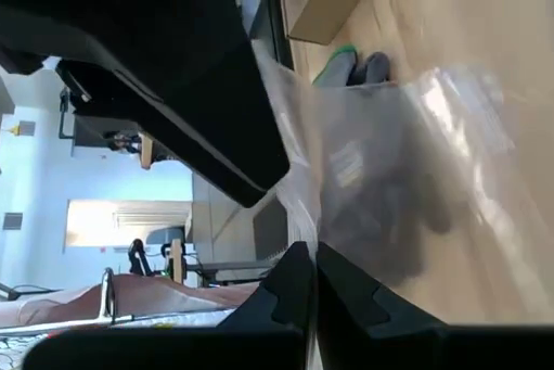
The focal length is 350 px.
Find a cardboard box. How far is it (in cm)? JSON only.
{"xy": [316, 17], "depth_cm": 36.0}
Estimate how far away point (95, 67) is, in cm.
13.4
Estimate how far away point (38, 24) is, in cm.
7.4
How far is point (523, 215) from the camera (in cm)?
19.3
